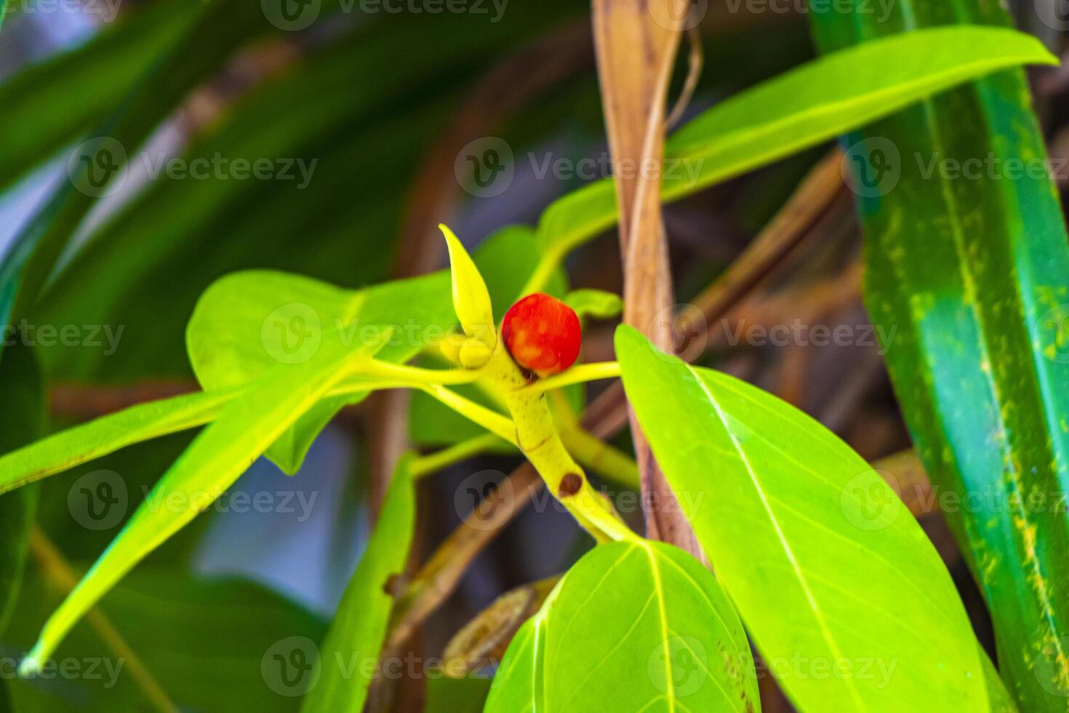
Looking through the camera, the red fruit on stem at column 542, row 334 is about 13.8 cm away.
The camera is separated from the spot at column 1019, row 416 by 17.3 cm.
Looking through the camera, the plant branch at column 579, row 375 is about 14.4 cm away.
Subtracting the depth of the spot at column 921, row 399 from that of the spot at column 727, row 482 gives -5.7 cm.
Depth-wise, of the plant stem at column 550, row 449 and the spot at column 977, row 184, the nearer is the plant stem at column 550, row 449.
